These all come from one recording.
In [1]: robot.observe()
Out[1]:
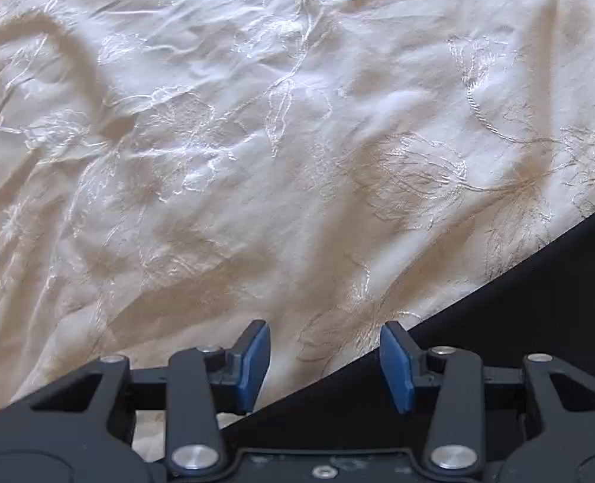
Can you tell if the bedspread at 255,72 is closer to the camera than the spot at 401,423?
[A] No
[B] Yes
A
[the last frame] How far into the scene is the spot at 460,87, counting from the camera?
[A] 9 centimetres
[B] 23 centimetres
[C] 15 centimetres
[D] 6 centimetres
B
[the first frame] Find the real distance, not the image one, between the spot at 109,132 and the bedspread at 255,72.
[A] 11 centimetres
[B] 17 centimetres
A
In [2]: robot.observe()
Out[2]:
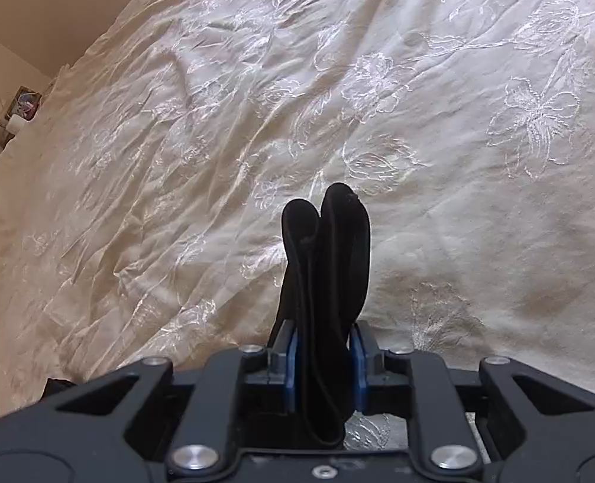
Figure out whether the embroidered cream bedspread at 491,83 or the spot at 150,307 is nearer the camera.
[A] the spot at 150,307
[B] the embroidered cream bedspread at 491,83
B
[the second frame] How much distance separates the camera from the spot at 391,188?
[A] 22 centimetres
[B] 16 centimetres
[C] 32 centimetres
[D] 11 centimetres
C
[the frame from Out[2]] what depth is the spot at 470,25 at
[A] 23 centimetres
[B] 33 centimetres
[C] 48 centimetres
B
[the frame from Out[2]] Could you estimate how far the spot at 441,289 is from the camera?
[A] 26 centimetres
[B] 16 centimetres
A
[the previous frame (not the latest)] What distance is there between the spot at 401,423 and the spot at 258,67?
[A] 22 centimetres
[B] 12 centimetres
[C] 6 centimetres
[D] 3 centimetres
A
